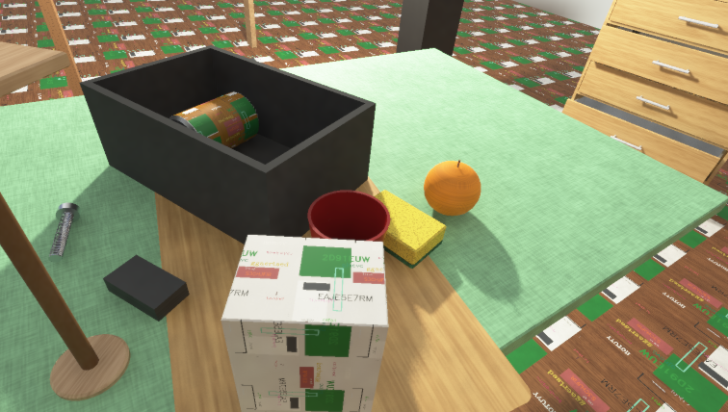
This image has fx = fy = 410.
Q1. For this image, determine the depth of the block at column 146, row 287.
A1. It's roughly 39.0 cm from the lens.

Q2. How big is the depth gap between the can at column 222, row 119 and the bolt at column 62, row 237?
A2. Something like 12.4 cm.

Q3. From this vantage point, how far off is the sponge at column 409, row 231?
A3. Around 46.6 cm.

